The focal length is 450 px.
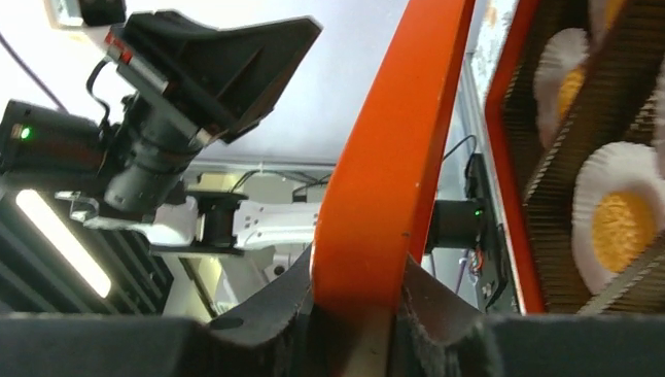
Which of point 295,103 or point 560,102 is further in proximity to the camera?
point 295,103

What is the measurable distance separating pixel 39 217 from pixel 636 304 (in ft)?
9.294

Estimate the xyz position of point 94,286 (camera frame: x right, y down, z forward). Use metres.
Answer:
(-1.493, 0.617, 2.894)

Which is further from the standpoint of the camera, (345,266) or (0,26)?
(0,26)

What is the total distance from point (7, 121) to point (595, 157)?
0.376 meters

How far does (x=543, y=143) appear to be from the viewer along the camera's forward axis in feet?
1.134

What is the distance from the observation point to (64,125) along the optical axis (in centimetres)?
31.0

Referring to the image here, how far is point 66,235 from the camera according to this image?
2.634m

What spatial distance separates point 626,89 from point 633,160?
0.042 m

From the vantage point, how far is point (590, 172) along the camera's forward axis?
28.2 cm

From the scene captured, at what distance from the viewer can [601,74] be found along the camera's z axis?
24.4cm

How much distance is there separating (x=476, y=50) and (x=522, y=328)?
2.240 feet

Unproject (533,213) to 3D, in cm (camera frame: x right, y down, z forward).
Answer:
(14.9, 1.9, 32.0)

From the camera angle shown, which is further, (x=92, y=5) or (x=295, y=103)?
(x=295, y=103)

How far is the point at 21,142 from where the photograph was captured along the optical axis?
294 mm

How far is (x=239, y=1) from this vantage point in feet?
2.187

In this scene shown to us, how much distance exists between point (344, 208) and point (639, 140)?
0.803ft

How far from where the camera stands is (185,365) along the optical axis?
1.69 inches

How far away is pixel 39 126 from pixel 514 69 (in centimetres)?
34.9

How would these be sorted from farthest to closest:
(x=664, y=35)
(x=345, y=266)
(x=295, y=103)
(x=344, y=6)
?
1. (x=295, y=103)
2. (x=344, y=6)
3. (x=664, y=35)
4. (x=345, y=266)

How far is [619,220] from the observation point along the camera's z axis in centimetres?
25.1

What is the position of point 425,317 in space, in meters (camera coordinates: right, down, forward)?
(0.017, 0.023, 0.079)

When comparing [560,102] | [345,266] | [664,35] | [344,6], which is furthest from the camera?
[344,6]
